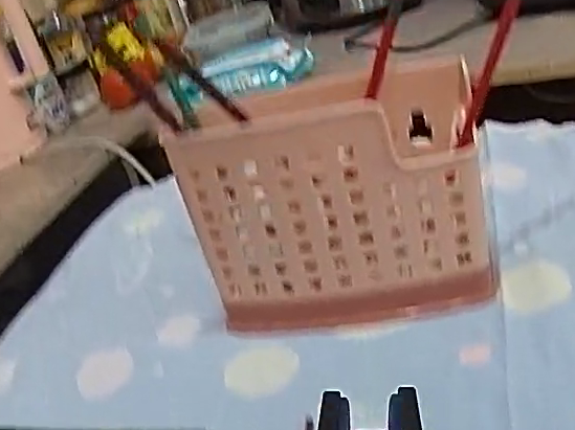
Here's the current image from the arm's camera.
How far is it from the bright red chopstick at pixel (474, 113) over to the dark red chopstick at pixel (376, 80)? No need to be exact. Write numbers in words.
Answer: Sixty-four millimetres
Planning a pinch grasp on the pink basket: how wide is it? No need to be exact. Write numbers in words.
Answer: One hundred seventy-nine millimetres
How far does the dark red chopstick at pixel (376, 80) lie from the point of view of this shot? No need to be exact. Write numbers in words.
Answer: Three hundred ninety-two millimetres
How far back from the lens is the pink basket? No need to be exact. Write numbers in words.
Answer: Three hundred eighty-two millimetres
